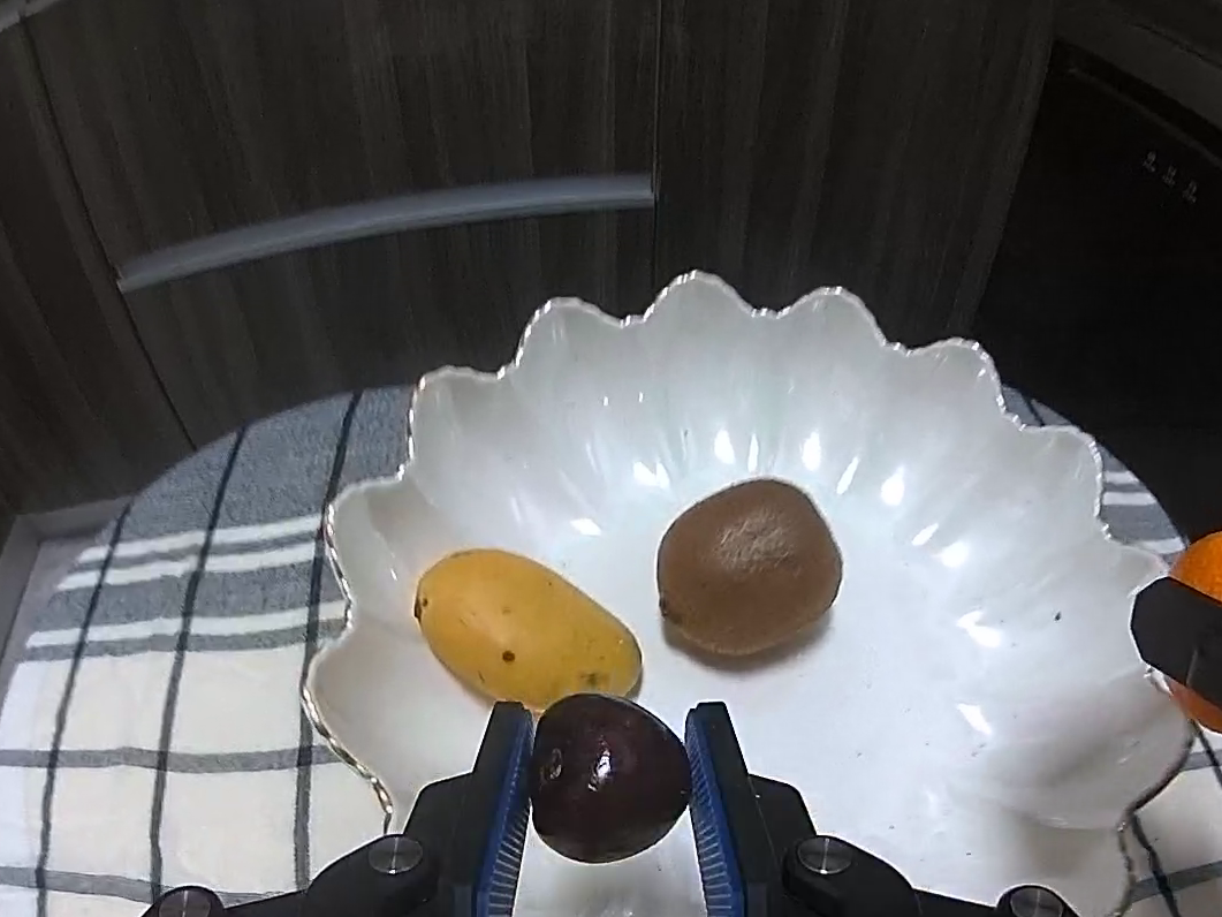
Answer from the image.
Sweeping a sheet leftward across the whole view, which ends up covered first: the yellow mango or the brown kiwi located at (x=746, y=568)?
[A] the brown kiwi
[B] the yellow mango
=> A
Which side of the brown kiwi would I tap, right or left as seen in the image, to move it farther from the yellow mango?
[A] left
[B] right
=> A
